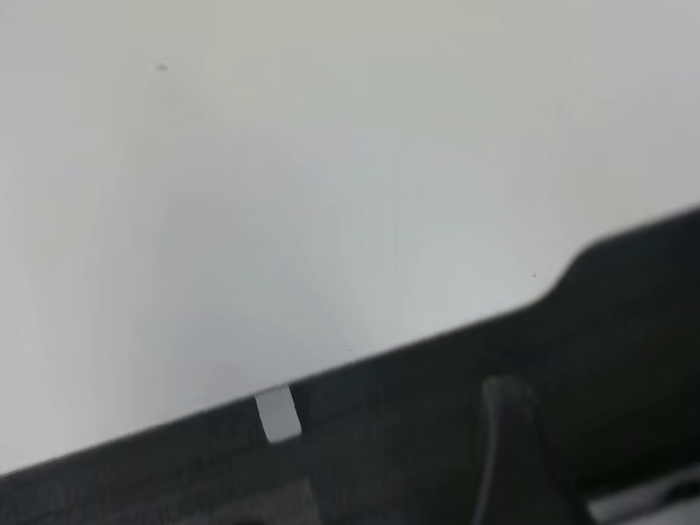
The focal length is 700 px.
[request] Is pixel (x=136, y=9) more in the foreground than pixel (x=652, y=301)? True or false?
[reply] true
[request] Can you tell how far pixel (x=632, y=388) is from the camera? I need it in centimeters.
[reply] 120.7 cm
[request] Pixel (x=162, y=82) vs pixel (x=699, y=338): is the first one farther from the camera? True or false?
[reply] false
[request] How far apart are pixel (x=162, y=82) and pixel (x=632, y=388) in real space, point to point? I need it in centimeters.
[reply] 99.3 cm
